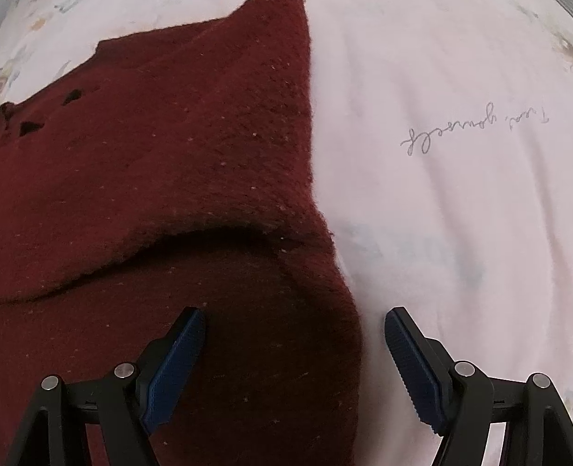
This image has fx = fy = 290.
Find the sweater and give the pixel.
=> [140, 176]
